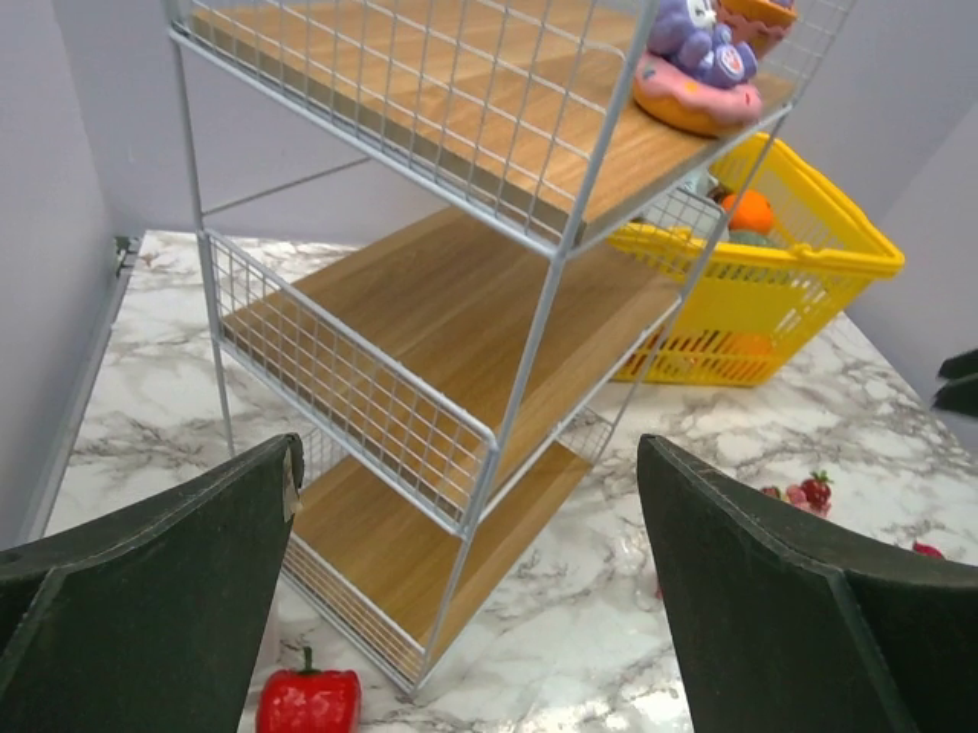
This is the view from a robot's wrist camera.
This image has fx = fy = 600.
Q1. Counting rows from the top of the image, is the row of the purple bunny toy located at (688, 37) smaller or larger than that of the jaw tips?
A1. smaller

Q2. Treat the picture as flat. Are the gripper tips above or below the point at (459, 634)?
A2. above

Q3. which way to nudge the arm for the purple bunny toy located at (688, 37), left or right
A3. right

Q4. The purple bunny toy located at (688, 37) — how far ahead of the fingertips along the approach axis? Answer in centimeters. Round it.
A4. 19

